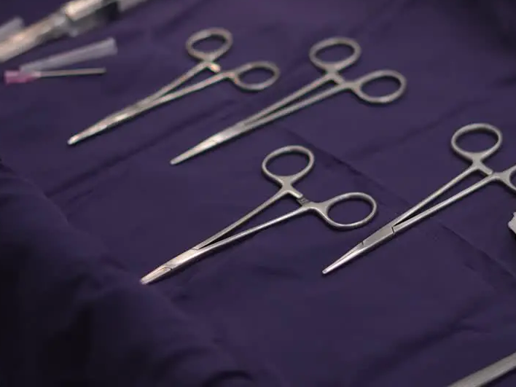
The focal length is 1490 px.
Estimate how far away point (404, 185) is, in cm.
73.1
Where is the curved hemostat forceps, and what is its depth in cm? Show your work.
Pixel: (315, 98)
Opposite edges: (170, 160), (399, 72)
Span in the image = √((399 - 170)² + (160 - 72)²) = 245 px
Real span ≈ 12.8 cm
Distance = focal length · real span / span in the image = 1490 · 12.8 / 245 = 77.8 cm
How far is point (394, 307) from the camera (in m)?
0.672
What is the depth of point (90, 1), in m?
0.844
